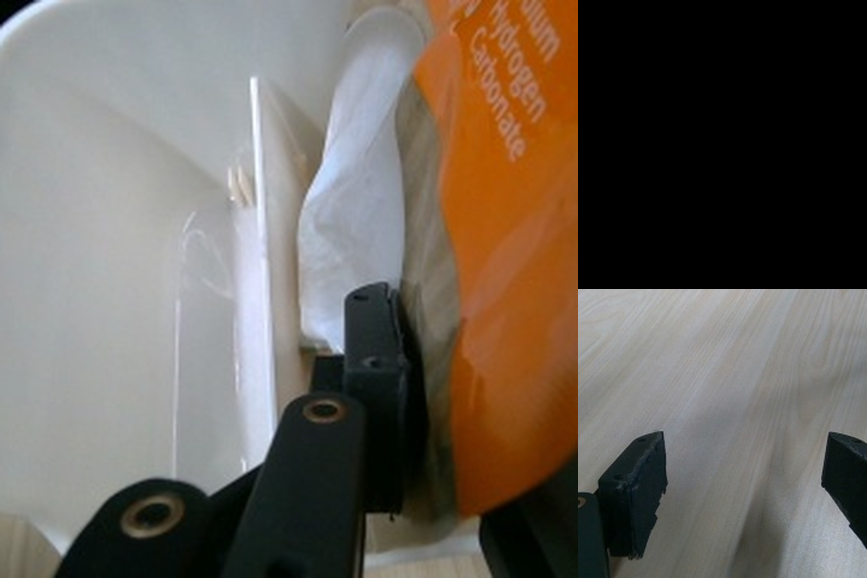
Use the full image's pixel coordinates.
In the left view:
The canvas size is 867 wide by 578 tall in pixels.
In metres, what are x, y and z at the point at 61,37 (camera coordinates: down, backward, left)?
(-0.069, -0.150, 0.062)

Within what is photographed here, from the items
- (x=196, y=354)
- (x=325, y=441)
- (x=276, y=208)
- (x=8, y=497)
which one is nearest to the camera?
(x=325, y=441)

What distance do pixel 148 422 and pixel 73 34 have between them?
0.116m

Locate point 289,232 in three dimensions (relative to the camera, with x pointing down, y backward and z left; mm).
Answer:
(-16, -152, -1)

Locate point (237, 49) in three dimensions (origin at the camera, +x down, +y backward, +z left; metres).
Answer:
(-0.071, -0.157, 0.015)

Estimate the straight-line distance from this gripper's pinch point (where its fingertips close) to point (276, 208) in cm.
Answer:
5.4

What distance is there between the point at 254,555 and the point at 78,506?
0.100m

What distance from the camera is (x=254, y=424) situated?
0.178 metres

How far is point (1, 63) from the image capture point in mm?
142

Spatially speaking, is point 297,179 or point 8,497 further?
point 297,179

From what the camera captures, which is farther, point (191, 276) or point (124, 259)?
point (191, 276)

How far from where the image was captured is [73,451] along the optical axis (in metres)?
0.139

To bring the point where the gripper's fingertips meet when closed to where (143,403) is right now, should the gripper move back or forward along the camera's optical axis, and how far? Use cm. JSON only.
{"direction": "forward", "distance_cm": 6.3}

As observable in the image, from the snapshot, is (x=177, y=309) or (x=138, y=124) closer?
(x=138, y=124)

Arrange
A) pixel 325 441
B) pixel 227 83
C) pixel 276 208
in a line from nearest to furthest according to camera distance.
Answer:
pixel 325 441, pixel 276 208, pixel 227 83

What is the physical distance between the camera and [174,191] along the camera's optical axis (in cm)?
20.5

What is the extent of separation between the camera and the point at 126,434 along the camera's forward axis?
0.527 ft

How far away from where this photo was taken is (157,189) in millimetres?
198

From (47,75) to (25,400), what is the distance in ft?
0.292

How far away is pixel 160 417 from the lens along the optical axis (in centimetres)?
18.1

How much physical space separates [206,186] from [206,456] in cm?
10.2

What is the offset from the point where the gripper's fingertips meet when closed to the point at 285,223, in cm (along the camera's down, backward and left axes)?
(-2.5, -4.0, 2.2)

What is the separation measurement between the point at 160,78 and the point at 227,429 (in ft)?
0.378

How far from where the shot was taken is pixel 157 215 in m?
0.201

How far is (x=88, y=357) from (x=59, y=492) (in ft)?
0.124

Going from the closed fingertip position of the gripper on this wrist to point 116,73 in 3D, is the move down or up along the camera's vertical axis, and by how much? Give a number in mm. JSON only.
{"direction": "up", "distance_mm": 71}

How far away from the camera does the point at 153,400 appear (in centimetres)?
18.0
